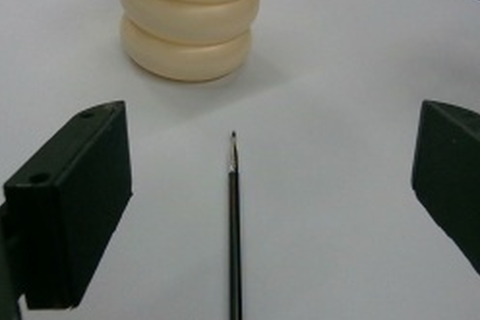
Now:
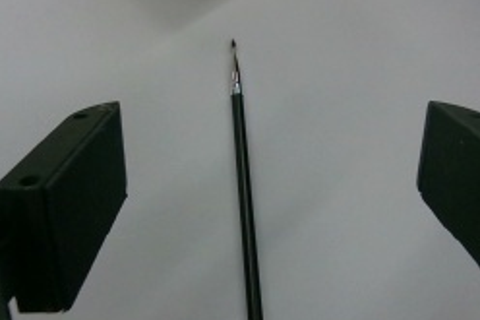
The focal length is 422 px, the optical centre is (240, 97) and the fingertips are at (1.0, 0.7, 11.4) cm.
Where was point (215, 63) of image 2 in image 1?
[217, 148]
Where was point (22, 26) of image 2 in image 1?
[58, 101]
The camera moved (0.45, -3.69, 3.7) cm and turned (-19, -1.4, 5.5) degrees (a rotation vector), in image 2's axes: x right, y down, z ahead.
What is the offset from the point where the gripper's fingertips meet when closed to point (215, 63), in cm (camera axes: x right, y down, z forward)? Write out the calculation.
Same point in image 1: (217, 148)
Lens distortion: small
Corrected for the turn = (217, 148) rotated by (19, 1.4, -5.5) degrees = (225, 8)
Parallax in y = 8 − 63 = -55 px
Pixels from centre = 8 − 97 = -89 px
Depth = (focal length × move down − pixels from centre × move ahead) ÷ parallax = (422 × (-3.69) − (-89) × 3.7) ÷ (-55) = (-1557.18 − (-329.3)) ÷ (-55) = -1227.88 ÷ (-55) = 22.3 cm
Right of the camera = (x − centre x) × depth ÷ focal length = (215 − 240) × 22.3 ÷ 422 = -1.3 cm
Down from the camera = (y − centre y) × depth ÷ focal length = (63 − 97) × 22.3 ÷ 422 = -1.8 cm
From the fingertips = (right, down, depth) − fingertips = (-1.3, -1.8, 22.3) − (1.0, 0.7, 11.4) = (-2.3, -2.5, 10.9) cm
Would closing now pinch that exact spot? no
